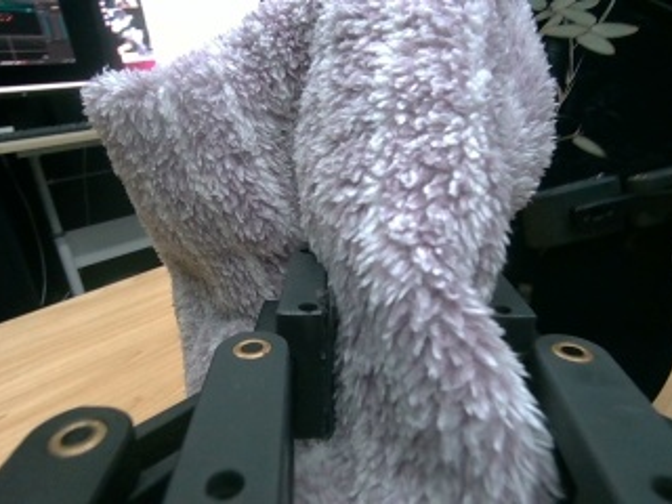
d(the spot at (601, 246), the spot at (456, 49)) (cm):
15.1
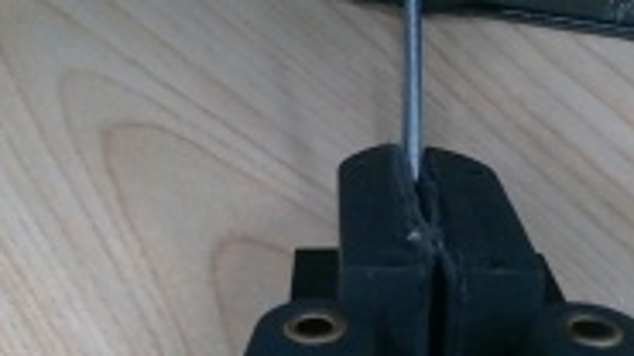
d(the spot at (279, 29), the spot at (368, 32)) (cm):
1.6
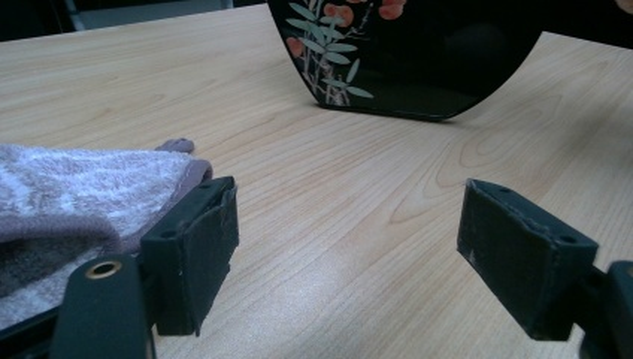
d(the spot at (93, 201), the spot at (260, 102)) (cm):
15.5
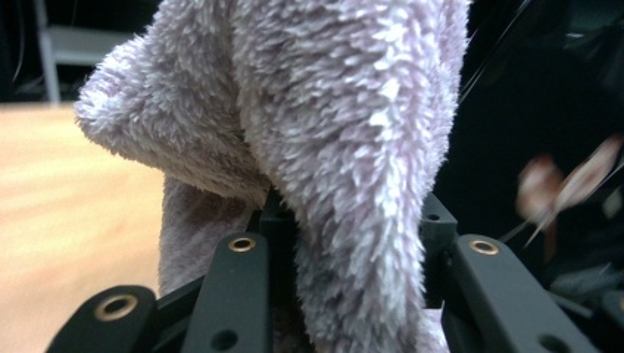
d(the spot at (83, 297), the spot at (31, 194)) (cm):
12.0
